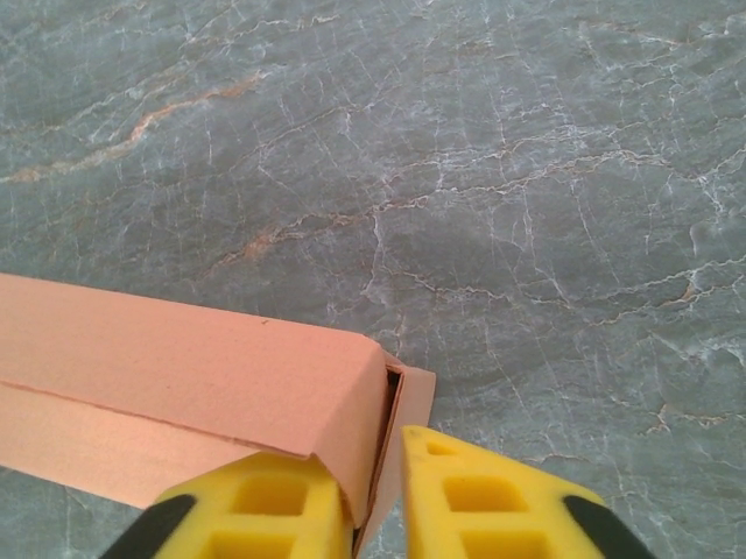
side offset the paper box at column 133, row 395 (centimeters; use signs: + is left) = 4
